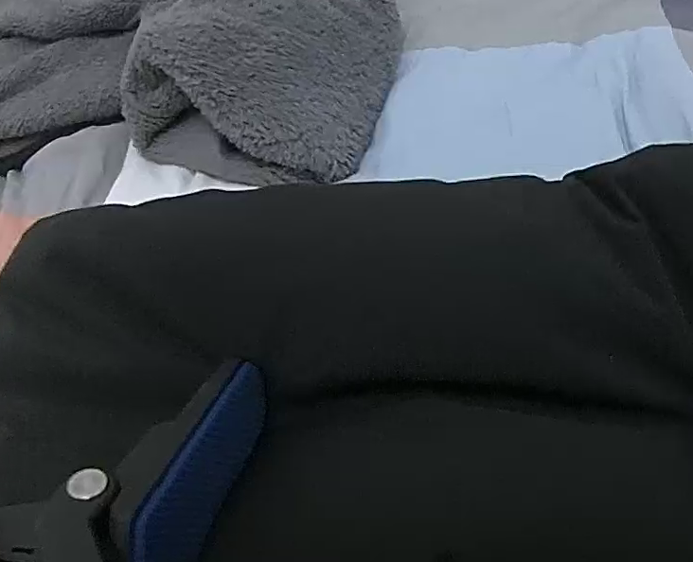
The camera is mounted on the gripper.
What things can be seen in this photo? There is a large piece of black fabric, some fluffy grey fabric, a cloth with blocks of colour, and part of a gripper with a blue pad.
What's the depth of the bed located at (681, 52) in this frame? 34 centimeters, roughly.
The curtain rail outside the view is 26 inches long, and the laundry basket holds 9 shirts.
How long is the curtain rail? 26 inches.
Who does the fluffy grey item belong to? The photo can't tell me that.
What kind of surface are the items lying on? They are lying on a soft cloth with blocks of different colours, which looks like a bed cover.
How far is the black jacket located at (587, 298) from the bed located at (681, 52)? About 33 centimeters apart.
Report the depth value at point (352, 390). It's about 12 centimeters away.
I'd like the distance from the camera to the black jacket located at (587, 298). Around 11 centimeters.
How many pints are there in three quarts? There are six pints in three quarts.
